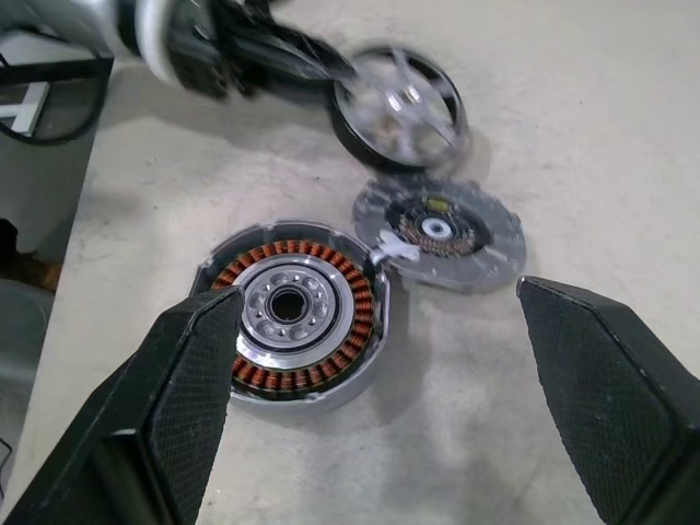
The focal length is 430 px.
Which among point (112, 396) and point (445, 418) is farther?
point (445, 418)

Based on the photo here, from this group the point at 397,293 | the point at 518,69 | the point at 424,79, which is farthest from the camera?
the point at 518,69

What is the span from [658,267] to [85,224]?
0.326 m

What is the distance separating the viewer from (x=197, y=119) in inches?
11.82

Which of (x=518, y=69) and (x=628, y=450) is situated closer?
(x=628, y=450)

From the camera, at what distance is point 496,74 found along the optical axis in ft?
1.118

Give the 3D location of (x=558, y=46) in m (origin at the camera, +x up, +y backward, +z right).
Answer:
(0.183, -0.361, 0.183)

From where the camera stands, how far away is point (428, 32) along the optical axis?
36.9 cm

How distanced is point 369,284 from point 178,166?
0.156 metres

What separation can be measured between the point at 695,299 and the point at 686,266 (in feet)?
0.072

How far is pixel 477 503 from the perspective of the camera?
0.562 feet

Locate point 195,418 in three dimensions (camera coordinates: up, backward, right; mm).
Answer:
(-26, -72, -25)

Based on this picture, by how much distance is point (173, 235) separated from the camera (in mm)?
244

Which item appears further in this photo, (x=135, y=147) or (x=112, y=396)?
(x=135, y=147)

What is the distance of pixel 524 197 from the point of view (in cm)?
26.6

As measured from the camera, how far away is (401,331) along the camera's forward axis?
0.695 feet

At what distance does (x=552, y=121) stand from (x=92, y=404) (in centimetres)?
33.5

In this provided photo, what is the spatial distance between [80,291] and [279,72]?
170mm

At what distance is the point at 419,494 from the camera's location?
0.172 metres

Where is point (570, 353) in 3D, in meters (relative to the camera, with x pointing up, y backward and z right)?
(-0.017, -0.081, 0.043)

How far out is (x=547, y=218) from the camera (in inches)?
10.11

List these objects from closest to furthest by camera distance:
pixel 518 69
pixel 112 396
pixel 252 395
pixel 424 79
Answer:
pixel 112 396, pixel 252 395, pixel 424 79, pixel 518 69

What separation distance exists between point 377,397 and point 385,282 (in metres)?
0.051
